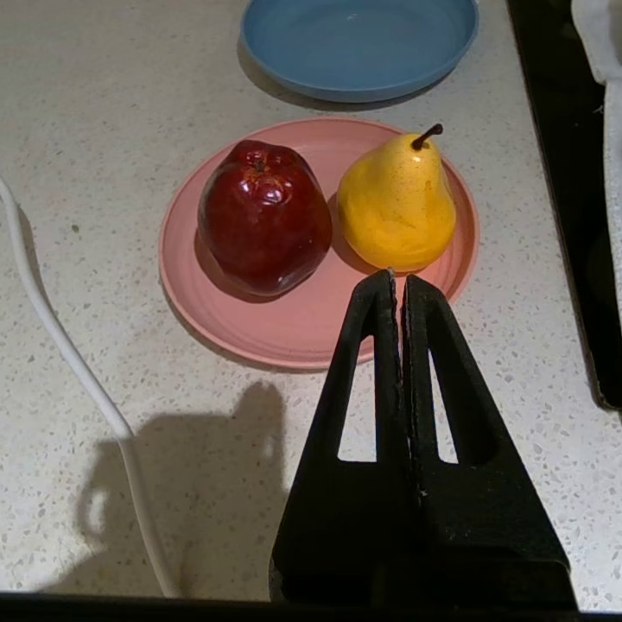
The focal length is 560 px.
<question>Starting at the yellow pear in the picture, which direction, right or left, leads horizontally to the dark red apple?</question>
<answer>Left.</answer>
<question>If a sheet were pulled sideways across the picture so it covered the yellow pear before the dark red apple, which side would it come from, left or right?</question>
<answer>Right.</answer>
